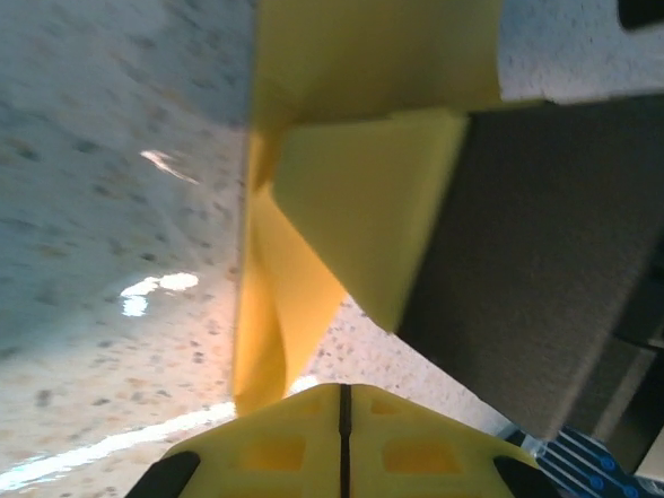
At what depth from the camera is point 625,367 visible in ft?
0.245

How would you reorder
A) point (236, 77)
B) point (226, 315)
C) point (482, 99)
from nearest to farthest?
point (236, 77) < point (226, 315) < point (482, 99)

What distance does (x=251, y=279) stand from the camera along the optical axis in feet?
0.387

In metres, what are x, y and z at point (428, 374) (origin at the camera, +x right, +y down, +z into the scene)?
(0.052, 0.068, 0.237)

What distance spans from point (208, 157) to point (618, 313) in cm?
8.1

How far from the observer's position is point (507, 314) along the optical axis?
6.5cm

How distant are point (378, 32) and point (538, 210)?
0.076 meters

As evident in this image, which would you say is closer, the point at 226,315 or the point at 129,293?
the point at 129,293

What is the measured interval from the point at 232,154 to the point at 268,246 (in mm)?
28

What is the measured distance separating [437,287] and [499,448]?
0.025m

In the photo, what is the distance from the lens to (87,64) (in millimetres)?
73

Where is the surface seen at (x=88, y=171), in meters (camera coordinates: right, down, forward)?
(-0.044, -0.014, 0.080)

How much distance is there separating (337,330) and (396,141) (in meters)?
0.102

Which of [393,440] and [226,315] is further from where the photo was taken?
[226,315]

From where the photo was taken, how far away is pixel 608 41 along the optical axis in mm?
224

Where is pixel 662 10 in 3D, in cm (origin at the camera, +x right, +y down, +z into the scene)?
(7.6, -5.5, 9.9)

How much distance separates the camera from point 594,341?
0.062 metres

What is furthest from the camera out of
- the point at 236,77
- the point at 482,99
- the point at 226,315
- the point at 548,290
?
the point at 482,99

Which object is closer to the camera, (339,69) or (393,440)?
(393,440)

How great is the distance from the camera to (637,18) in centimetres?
10.5

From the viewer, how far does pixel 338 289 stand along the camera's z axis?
0.473 feet

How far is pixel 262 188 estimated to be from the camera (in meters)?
0.108
